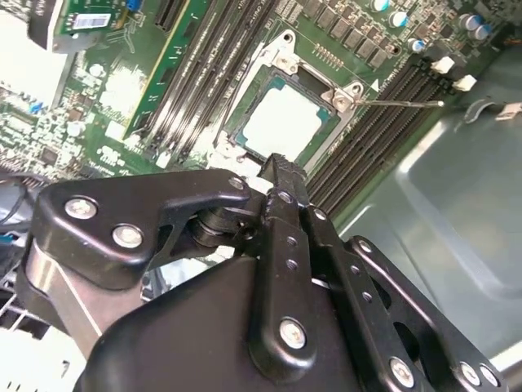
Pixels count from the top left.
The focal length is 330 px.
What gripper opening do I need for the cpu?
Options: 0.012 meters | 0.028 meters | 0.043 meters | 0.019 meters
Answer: 0.043 meters
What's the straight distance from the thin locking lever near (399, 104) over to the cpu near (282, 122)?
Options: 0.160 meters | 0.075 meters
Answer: 0.075 meters
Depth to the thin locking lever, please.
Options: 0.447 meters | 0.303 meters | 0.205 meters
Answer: 0.205 meters
